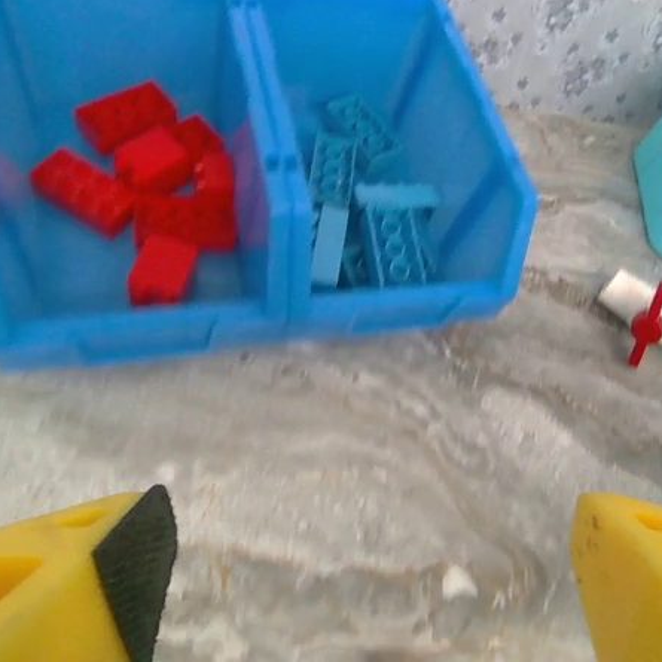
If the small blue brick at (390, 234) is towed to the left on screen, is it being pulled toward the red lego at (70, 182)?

yes

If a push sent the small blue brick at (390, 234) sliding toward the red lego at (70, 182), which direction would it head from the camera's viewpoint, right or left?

left

